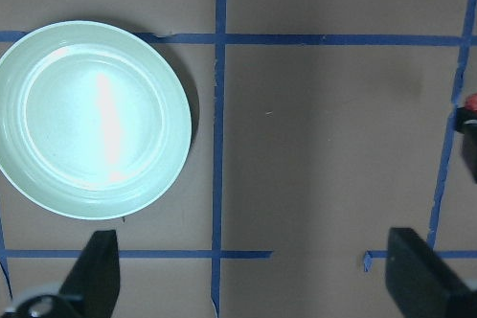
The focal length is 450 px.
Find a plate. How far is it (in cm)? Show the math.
Position in the image: (87, 113)
Opposite edges: (87, 21), (87, 218)
Size in the image = 218 - 21 = 197 px
Actual size: about 19.8 cm
Distance from the camera = focal length * actual size / size in the image = 450 * 19.8 / 197 = 45.2 cm
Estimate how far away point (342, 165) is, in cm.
47.2
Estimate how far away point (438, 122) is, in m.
0.460
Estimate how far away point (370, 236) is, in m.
0.498
